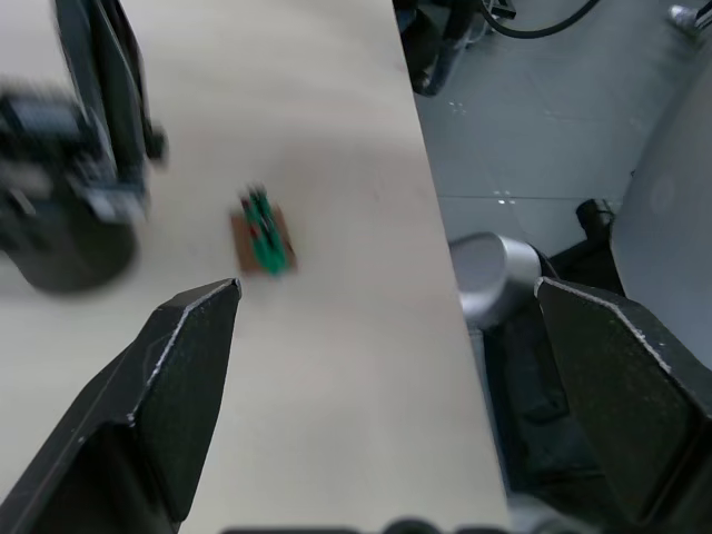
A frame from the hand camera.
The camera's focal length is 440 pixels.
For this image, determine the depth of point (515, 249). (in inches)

15.4 in

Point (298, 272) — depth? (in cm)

21.8 cm

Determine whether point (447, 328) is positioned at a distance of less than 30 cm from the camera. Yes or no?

yes

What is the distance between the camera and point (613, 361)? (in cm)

7.4 cm

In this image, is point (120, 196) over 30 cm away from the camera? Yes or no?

no

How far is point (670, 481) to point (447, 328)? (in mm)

155 mm

